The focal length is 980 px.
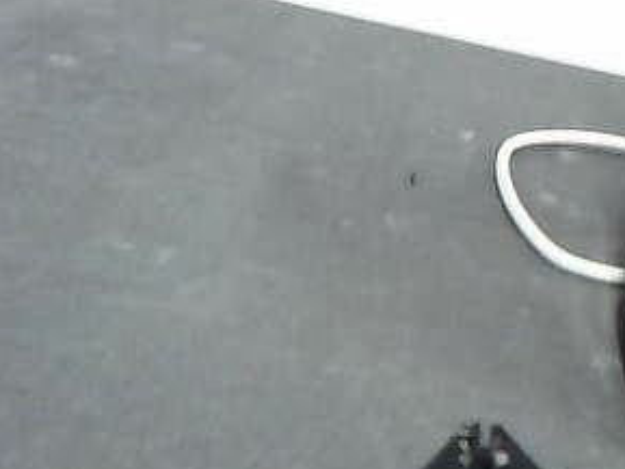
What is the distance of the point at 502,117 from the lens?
64.0 cm

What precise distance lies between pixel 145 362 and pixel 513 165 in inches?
11.19

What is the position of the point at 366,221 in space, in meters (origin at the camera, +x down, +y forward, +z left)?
(-0.006, 0.486, -0.026)

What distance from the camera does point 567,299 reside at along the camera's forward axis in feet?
1.446

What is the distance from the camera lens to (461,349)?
0.397 metres

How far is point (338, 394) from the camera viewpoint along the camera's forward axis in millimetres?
364

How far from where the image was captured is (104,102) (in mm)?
572

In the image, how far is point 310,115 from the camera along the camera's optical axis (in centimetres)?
59.7

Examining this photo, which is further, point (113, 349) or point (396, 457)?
point (113, 349)

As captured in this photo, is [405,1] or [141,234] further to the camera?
[405,1]

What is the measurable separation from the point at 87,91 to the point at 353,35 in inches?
9.33

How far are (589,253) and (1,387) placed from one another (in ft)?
0.916

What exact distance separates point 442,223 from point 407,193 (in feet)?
0.112

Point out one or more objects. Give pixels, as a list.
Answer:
- white power cord (520,210)

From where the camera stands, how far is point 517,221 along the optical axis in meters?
0.498

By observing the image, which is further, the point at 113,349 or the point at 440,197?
the point at 440,197

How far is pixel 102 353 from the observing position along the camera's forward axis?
1.223 ft

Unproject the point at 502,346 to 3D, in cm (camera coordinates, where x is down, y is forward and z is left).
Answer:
(4.7, 40.1, -7.8)
